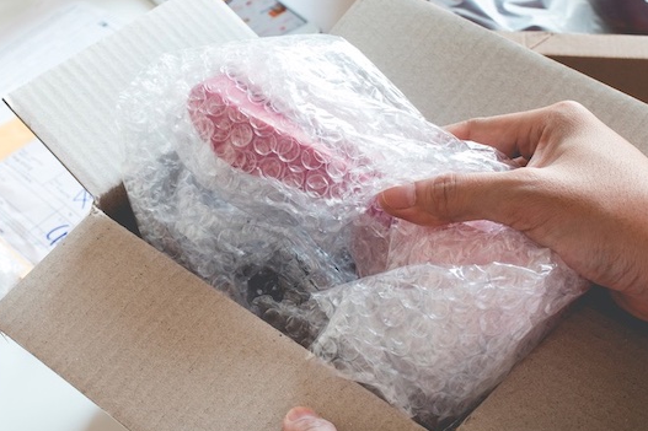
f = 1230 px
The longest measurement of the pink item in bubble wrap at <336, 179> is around 191 mm.
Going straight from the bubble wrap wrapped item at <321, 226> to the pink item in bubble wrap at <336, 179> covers 26 mm.
